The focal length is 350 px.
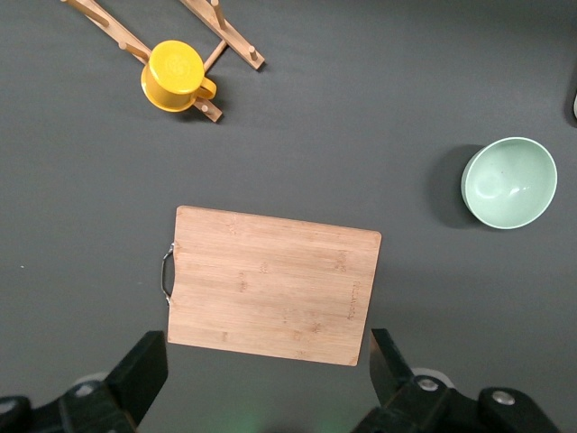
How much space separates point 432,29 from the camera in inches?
20.36

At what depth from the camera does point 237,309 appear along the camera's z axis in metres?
0.584

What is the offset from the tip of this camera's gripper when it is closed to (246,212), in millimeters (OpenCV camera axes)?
(-62, -75, 401)

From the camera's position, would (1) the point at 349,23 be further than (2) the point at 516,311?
No

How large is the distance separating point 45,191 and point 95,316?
223mm

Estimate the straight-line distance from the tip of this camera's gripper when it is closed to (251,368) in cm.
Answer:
49.4

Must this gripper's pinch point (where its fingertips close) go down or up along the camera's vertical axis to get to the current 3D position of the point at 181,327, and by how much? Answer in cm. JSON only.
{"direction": "down", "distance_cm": 12.0}

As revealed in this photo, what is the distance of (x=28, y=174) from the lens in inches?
21.80

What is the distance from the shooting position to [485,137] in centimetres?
54.5

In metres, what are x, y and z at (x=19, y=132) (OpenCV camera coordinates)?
(-0.426, -0.138, 0.542)

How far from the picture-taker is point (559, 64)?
0.526 meters

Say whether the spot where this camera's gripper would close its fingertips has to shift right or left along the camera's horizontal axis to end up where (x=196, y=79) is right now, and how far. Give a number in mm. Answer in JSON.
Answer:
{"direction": "left", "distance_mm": 109}

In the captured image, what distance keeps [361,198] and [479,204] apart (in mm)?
183

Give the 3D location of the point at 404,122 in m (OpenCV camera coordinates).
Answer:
(0.176, -0.152, 0.541)

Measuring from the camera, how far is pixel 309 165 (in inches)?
21.74

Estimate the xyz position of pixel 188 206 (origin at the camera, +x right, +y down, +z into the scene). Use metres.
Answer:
(-0.164, -0.023, 0.562)

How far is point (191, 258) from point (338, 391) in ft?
1.152

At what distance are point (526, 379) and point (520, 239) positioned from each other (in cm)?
25.9

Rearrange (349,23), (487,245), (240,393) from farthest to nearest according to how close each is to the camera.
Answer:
(240,393)
(487,245)
(349,23)

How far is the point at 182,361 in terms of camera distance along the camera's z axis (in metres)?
0.611

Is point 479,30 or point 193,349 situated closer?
point 479,30

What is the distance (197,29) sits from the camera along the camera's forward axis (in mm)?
516

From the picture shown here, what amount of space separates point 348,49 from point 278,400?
1.969ft

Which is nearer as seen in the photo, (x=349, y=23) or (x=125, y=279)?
(x=349, y=23)

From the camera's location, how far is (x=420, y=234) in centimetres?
57.2

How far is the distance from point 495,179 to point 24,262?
781mm

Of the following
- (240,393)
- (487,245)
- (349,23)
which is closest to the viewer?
(349,23)
